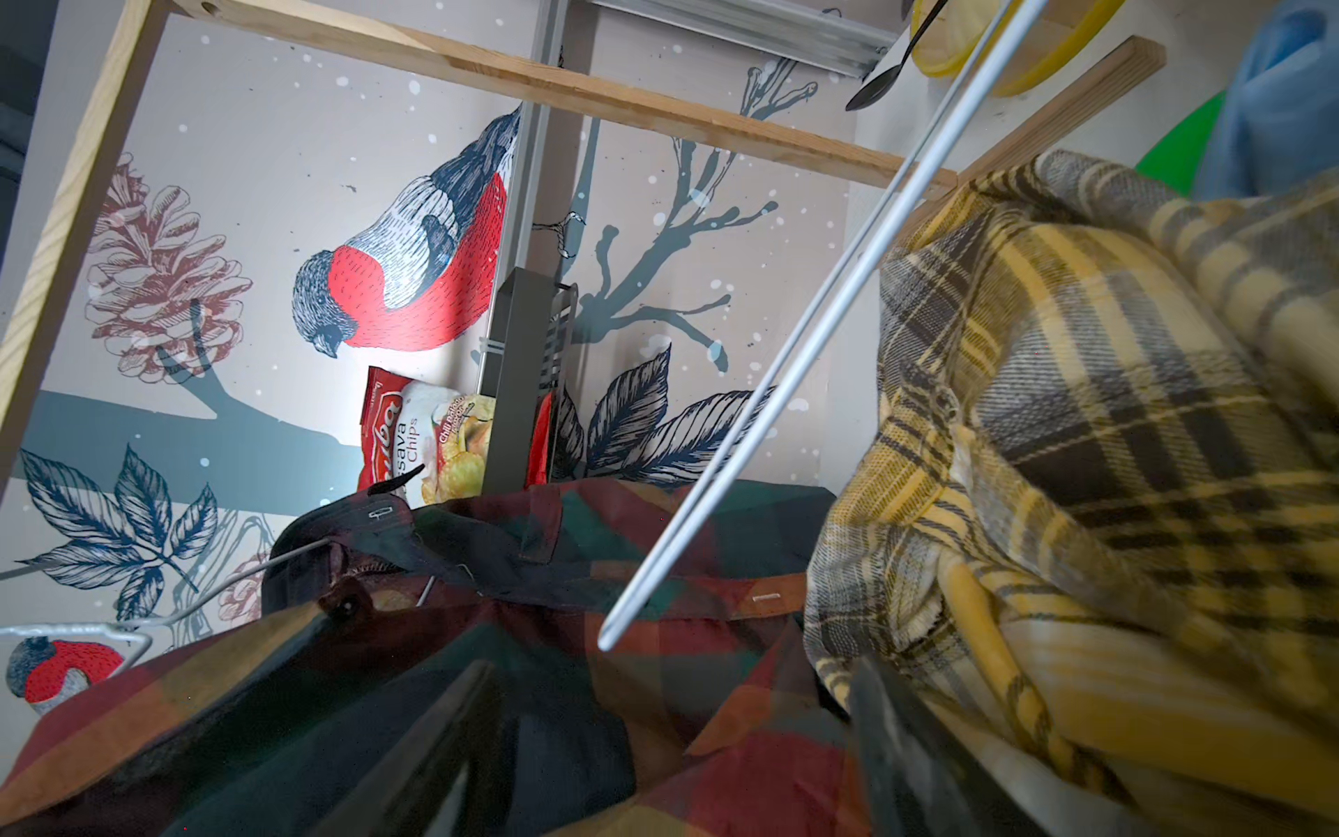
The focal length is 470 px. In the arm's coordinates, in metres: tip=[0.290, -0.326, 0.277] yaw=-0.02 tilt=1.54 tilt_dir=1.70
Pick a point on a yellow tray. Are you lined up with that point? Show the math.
Yellow tray: at (1039, 50)
Where the gripper would land, going straight down: (1085, 723)
Error right in the picture ≈ 0.150 m (measured in the arm's xy plane; from this camera angle, the point appears left of the landing spot)
Error up in the picture ≈ 0.351 m
Picture right, in the arm's axes = (cos(yaw), sin(yaw)) = (cos(-0.02), sin(-0.02)) = (1.000, -0.020)
Picture up, in the arm's axes = (-sin(yaw), cos(yaw)) = (0.020, 1.000)
Move = error right × picture right + error up × picture up = 0.150 × (1.000, -0.020) + 0.351 × (0.020, 1.000) = (0.157, 0.348) m
Target = tip + move = (0.290, -0.326) + (0.157, 0.348) = (0.447, 0.022) m
Distance to move = √(0.157² + 0.348²) = 0.382 m
Lined up (within 0.02 m)? 0.382 ≥ 0.02, so no
